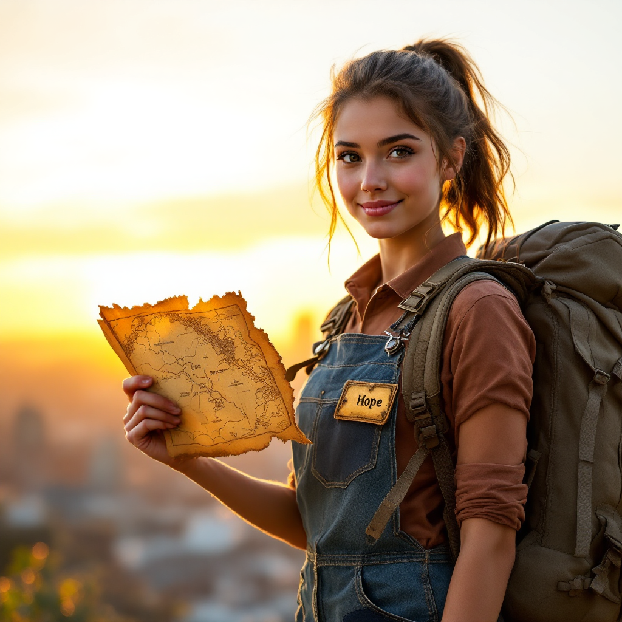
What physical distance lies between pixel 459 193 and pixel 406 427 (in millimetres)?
688

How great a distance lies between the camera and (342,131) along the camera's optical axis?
167cm

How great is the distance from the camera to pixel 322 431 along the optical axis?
62.5 inches

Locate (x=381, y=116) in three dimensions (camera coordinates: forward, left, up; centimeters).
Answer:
(162, -17, 46)

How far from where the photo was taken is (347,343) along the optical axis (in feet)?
5.53

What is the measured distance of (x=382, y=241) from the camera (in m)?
1.84

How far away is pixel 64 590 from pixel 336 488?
15.1 feet

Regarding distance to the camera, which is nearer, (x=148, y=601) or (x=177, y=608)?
(x=177, y=608)

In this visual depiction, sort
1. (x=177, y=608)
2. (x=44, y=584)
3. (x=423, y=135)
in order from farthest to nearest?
(x=177, y=608) → (x=44, y=584) → (x=423, y=135)

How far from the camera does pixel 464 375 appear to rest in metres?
1.35

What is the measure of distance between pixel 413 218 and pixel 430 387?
46 cm

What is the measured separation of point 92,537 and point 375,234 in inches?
779

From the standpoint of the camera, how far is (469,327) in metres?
1.36

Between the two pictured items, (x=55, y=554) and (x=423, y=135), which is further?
(x=55, y=554)

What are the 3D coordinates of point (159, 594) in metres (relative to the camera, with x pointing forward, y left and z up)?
(17.80, 3.94, -7.37)

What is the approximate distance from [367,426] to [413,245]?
515mm

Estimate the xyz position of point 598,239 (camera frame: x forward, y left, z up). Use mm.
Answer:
(1584, -665, 167)

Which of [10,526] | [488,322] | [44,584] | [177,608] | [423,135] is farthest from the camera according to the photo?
[10,526]

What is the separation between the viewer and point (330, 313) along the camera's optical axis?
200 cm

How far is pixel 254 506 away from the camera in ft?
6.16

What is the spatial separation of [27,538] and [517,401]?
16067 millimetres

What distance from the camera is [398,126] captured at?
5.29 feet

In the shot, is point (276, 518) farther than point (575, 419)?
Yes
